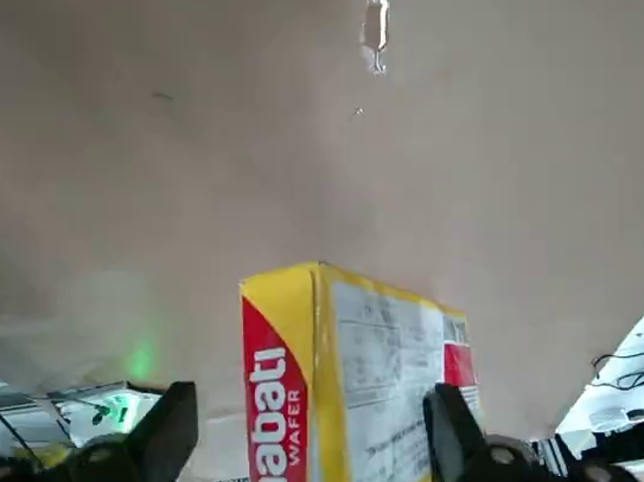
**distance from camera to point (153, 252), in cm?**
60.7

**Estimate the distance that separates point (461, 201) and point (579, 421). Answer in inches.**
43.5

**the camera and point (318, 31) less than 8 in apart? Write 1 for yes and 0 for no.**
0

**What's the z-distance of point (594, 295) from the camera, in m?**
0.769

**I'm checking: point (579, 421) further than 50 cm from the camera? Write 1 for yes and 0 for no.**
1

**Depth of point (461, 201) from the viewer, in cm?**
57.1

